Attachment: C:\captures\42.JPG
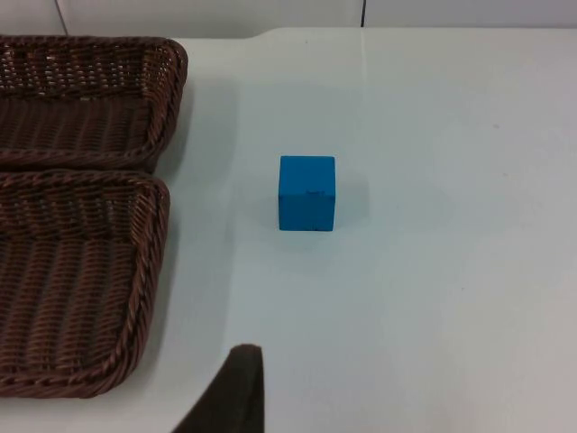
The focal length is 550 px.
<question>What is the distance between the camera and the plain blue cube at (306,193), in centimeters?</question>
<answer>46.4</answer>
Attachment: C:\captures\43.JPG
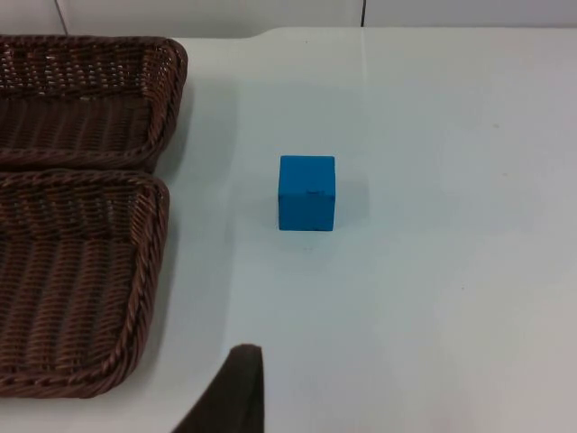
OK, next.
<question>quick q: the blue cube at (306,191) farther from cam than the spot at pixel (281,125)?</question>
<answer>Nope.</answer>
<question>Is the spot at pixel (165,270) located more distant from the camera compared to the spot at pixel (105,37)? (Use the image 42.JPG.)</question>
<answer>Nope.</answer>
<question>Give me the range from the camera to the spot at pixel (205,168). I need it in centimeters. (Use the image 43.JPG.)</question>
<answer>55.4</answer>
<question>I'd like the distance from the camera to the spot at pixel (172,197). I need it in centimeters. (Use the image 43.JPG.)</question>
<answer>52.9</answer>
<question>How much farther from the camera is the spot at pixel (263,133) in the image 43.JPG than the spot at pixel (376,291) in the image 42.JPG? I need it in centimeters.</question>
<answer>13.2</answer>
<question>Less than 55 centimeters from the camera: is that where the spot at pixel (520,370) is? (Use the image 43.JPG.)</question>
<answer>Yep.</answer>
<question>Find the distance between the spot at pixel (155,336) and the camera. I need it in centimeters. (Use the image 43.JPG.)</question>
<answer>43.1</answer>
